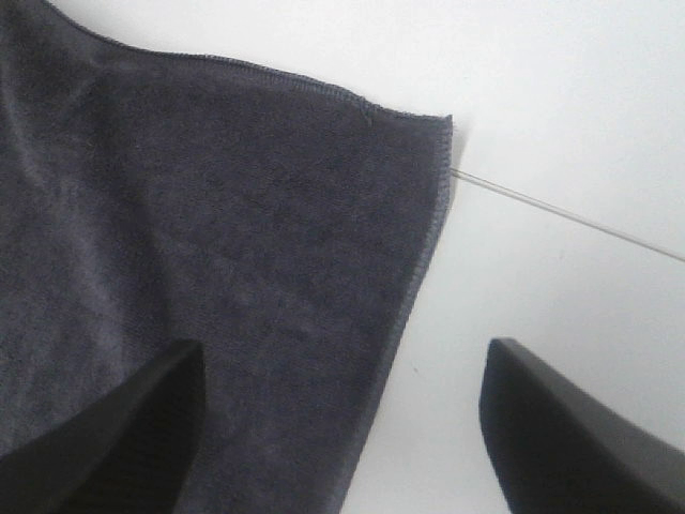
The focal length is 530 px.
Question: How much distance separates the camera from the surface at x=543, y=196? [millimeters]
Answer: That's 243 millimeters.

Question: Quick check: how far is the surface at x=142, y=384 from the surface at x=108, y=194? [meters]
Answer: That's roughly 0.180 meters.

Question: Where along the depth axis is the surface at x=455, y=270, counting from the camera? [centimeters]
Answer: Approximately 23.6 centimeters.

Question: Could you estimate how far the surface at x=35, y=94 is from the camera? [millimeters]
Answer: It's 266 millimeters away.

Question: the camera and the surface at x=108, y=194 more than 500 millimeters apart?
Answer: no

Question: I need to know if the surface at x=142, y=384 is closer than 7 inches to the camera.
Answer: yes

